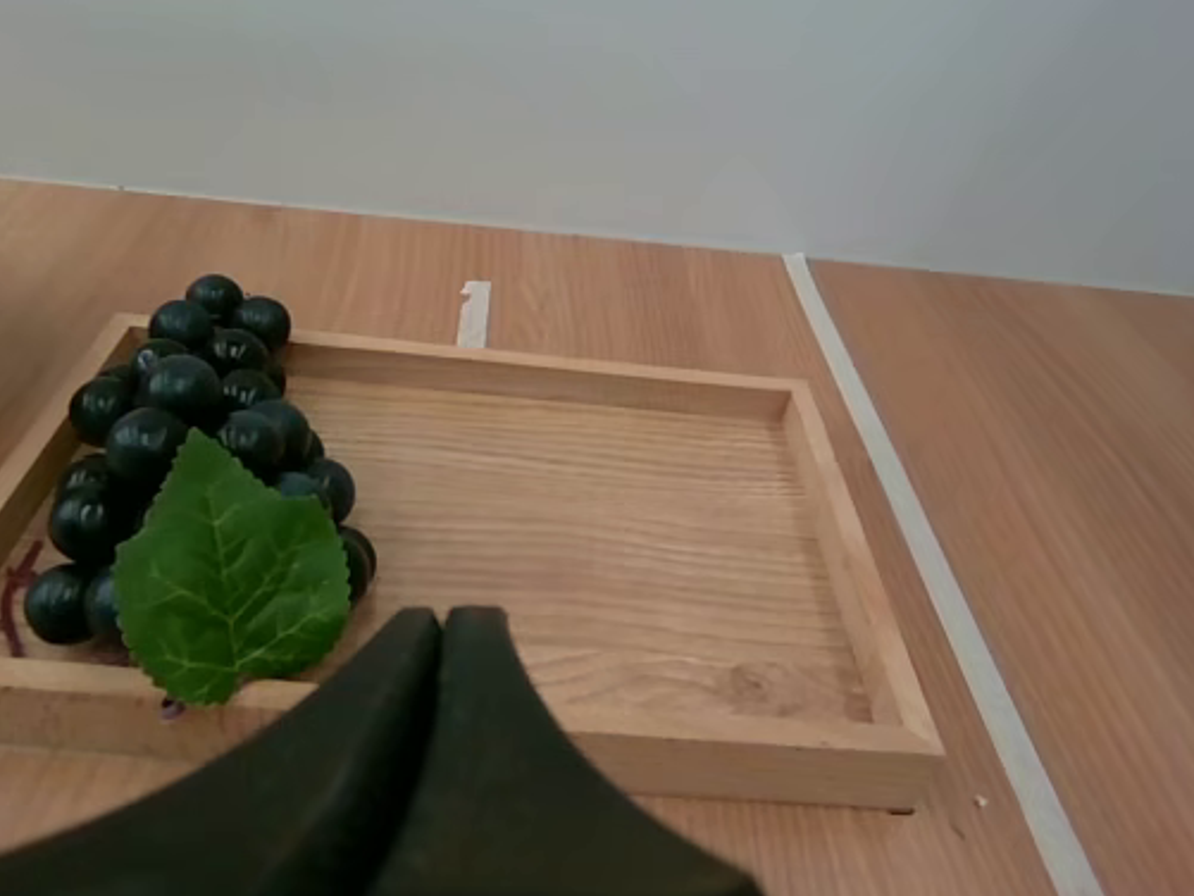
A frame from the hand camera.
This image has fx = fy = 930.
(1) the green leaf how wide
Tell me briefly.
Solution: Just about 5.3 cm.
(2) Out of the tray and the green leaf, which one is the farther away? Tell me briefly.
Solution: The tray, by depth.
